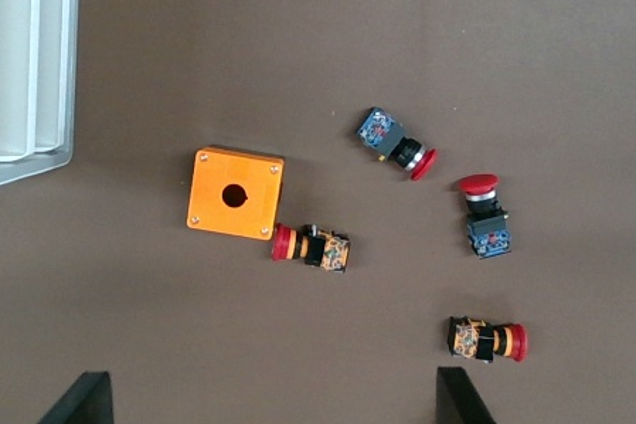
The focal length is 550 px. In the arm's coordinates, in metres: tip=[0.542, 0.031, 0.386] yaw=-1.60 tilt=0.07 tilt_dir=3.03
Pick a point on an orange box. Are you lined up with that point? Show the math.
Orange box: pixel (237, 185)
Going straight down, the gripper lands at: (304, 172)
Gap right in the picture ≈ -0.059 m
Gap up in the picture ≈ -0.003 m
Picture right, in the arm's axes = (cos(yaw), sin(yaw)) = (cos(-1.60), sin(-1.60)) = (-0.029, -1.000)
Picture up, in the arm's axes = (-sin(yaw), cos(yaw)) = (1.000, -0.029)
Move = gap right * picture right + gap up * picture up = -0.059 * (-0.029, -1.000) + (-0.003) * (1.000, -0.029) = (-0.001, 0.059) m
New position = tip + move = (0.542, 0.031) + (-0.001, 0.059) = (0.541, 0.090) m
Distance to move = sqrt((-0.001)^2 + 0.059^2) = 0.059 m
Lined up (within 0.02 m)? 0.059 >= 0.02, so no
